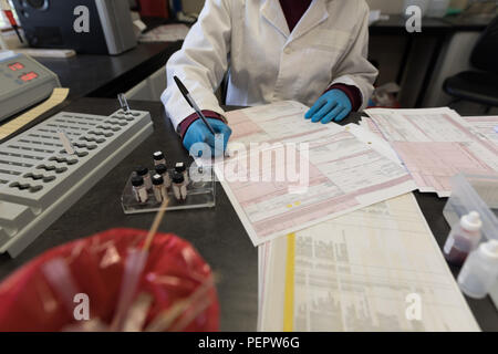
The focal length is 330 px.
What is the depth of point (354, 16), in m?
0.708
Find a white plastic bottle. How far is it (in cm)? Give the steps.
Pixel: (463, 239)
Edge pixels: (450, 262), (477, 212)
Apparent size = sqrt((477 - 450)^2 + (262 - 212)^2) = 57 px
Physical size: about 5.5 cm
Depth = focal length * physical size / apparent size = 330 * 5.5 / 57 = 31.8 cm
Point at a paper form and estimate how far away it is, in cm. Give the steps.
Pixel: (363, 276)
Edge pixels: (266, 278), (449, 273)
Apparent size = sqrt((449 - 266)^2 + (278 - 273)^2) = 183 px
Physical size: about 18.1 cm
Depth = focal length * physical size / apparent size = 330 * 18.1 / 183 = 32.6 cm
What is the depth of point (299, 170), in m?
0.461
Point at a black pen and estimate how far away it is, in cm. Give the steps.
Pixel: (193, 104)
Edge pixels: (174, 76), (215, 135)
Apparent size = sqrt((215 - 174)^2 + (135 - 76)^2) = 72 px
Physical size: about 11.2 cm
Depth = focal length * physical size / apparent size = 330 * 11.2 / 72 = 51.3 cm
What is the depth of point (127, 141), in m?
0.509
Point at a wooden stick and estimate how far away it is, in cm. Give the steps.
Pixel: (155, 225)
Edge pixels: (144, 250), (167, 198)
Apparent size = sqrt((167 - 144)^2 + (250 - 198)^2) = 57 px
Physical size: about 5.6 cm
Depth = focal length * physical size / apparent size = 330 * 5.6 / 57 = 32.4 cm
